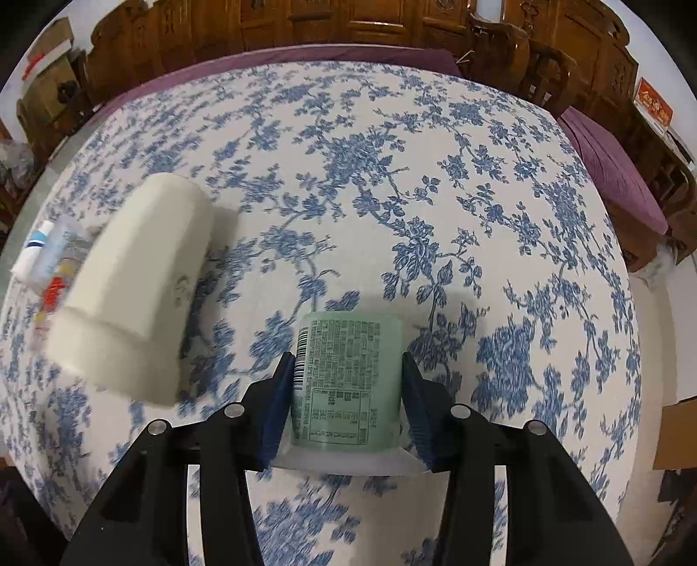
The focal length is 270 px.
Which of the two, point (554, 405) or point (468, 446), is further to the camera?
point (554, 405)

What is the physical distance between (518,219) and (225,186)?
26.2 centimetres

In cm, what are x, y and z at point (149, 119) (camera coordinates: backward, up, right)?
(-30.1, 31.1, -35.3)

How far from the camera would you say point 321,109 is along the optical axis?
10.16 inches

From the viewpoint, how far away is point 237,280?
0.175m

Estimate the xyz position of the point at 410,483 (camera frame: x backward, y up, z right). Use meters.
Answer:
(-0.125, -0.111, 0.037)

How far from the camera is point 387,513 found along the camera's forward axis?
0.117 m

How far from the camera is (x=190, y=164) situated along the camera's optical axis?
0.229m

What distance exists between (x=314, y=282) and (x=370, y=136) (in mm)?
167

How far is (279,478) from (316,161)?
245 millimetres

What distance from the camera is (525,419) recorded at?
0.442 ft

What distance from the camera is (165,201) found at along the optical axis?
0.408ft

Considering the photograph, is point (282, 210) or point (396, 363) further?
point (282, 210)

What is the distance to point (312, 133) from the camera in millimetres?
238

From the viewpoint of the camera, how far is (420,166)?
8.52 inches

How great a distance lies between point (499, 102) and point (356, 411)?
0.459 m

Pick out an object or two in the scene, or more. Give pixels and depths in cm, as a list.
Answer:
- green cup [346, 383]: 9.1 cm

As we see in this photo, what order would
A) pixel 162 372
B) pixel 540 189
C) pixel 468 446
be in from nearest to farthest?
pixel 468 446, pixel 162 372, pixel 540 189
